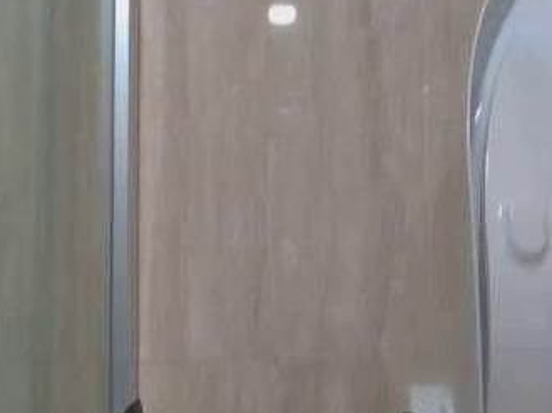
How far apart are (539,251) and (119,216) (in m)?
0.437

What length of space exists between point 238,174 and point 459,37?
0.301 meters

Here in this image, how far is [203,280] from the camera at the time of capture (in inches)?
24.29

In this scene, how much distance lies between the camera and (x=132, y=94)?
2.140 ft

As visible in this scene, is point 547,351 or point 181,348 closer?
point 547,351

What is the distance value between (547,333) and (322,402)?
306 millimetres

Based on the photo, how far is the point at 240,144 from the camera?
2.122 feet

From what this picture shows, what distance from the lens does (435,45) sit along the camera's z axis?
67.8 cm

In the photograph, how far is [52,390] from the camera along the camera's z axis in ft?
1.809

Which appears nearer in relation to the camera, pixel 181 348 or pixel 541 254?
pixel 541 254

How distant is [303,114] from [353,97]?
0.063 metres

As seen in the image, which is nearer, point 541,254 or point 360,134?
point 541,254

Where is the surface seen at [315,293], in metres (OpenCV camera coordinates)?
(0.044, 0.078, 0.642)

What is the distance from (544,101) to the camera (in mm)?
475

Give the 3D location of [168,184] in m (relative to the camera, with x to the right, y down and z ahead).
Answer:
(-0.130, -0.019, 0.637)

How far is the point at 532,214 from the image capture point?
1.457ft

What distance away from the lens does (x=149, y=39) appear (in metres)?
0.669

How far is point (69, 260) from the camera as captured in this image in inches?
22.92

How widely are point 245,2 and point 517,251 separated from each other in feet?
1.313

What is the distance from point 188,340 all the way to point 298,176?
0.192 m

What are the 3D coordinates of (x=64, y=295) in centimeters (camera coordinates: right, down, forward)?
(-23.3, 7.3, 57.4)
